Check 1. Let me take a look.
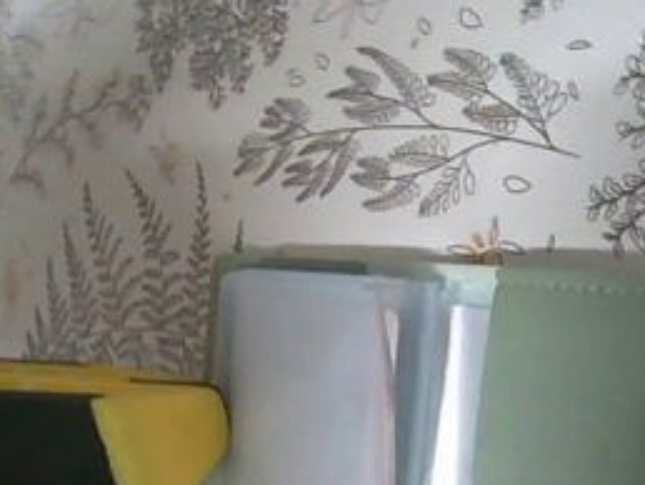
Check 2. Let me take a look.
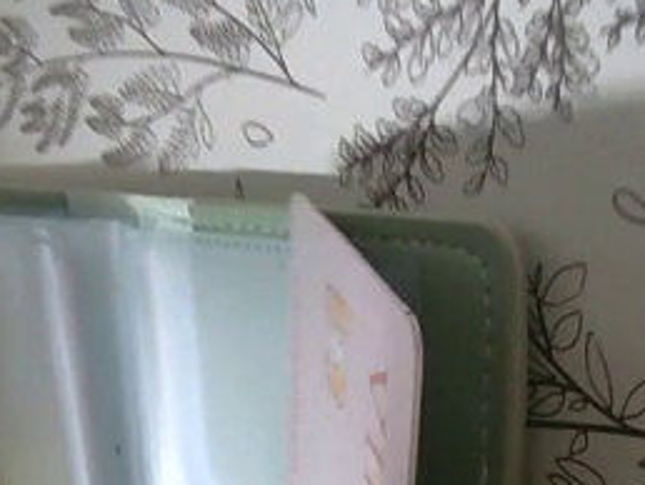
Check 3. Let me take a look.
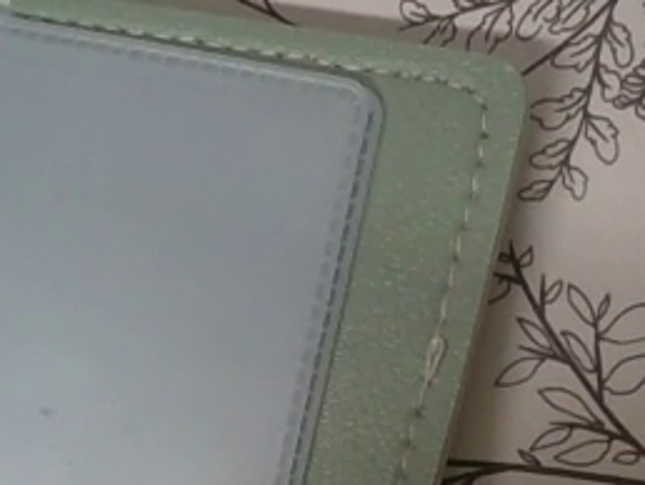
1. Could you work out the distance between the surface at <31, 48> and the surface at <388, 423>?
approx 2.2 inches
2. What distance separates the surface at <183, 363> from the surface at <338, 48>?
Approximately 1.4 inches.
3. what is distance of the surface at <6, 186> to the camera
About 4.3 inches.
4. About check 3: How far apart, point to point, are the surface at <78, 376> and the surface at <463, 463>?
1.6 inches
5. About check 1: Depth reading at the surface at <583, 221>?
I'd say 6.9 inches.
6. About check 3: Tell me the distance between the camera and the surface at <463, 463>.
Estimated at 3.7 inches.
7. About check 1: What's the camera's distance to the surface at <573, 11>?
About 7.1 inches from the camera.
